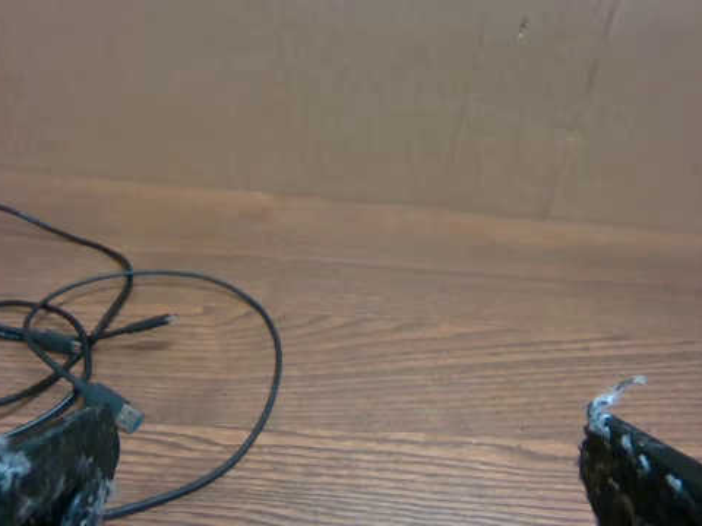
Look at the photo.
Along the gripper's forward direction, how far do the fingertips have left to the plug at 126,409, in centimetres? Around 14.5 centimetres forward.
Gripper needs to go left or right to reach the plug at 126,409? My answer: left.
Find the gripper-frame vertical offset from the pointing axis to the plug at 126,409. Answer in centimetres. Shift 13.0 centimetres down.
